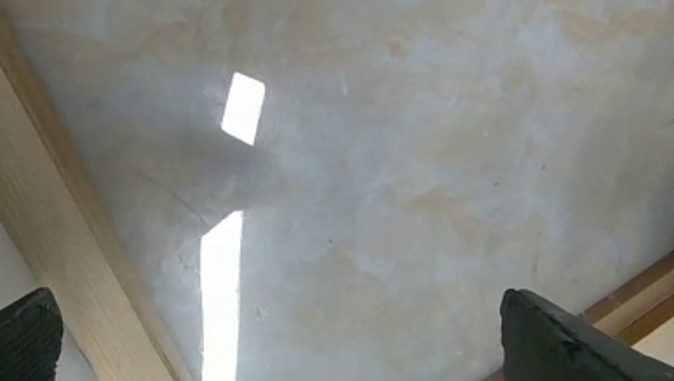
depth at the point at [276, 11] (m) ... 0.18
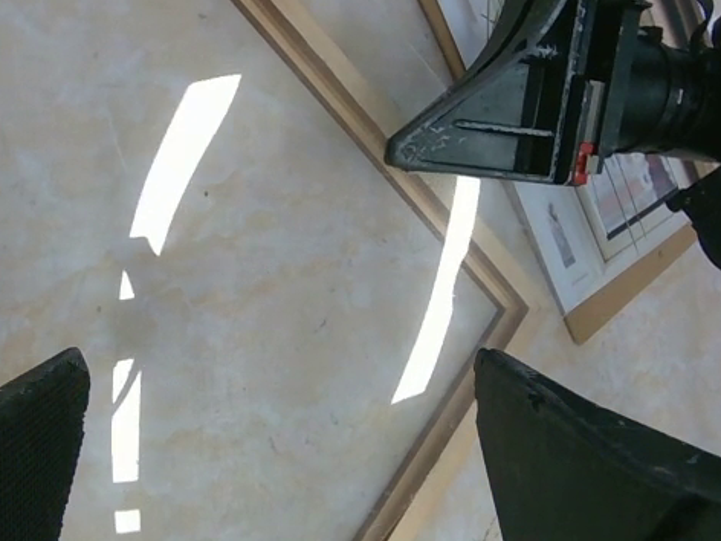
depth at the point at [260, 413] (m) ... 0.34
